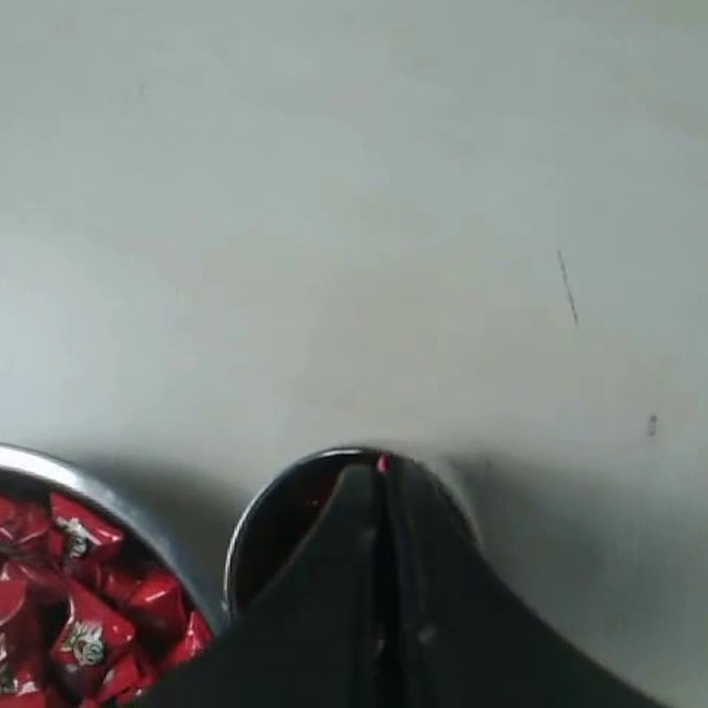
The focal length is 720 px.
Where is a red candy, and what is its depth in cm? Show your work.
Pixel: (93, 640)
Edge pixels: (59, 668), (107, 606)
Size in the image = sqrt((107 - 59)^2 + (668 - 606)^2) = 78 px
Physical size: about 2.6 cm
Depth = focal length * physical size / size in the image = 720 * 2.6 / 78 = 24.0 cm
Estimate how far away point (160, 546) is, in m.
0.228
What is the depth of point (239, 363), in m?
0.277
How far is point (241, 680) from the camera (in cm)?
6.2
